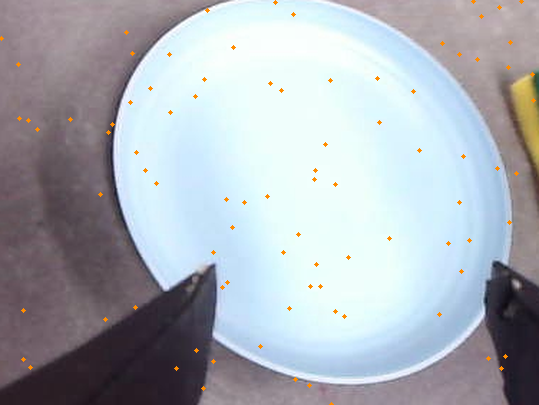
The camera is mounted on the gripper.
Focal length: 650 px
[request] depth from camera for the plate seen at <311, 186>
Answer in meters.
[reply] 0.337m
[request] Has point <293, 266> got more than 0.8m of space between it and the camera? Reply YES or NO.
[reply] NO
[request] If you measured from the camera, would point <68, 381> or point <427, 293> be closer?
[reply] point <68, 381>
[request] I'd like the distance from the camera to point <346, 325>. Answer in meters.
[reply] 0.312m
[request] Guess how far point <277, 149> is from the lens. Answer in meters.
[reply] 0.339m
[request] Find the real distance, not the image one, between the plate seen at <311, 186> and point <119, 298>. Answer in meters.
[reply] 0.107m
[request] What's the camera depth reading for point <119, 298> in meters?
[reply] 0.292m
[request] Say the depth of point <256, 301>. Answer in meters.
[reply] 0.306m
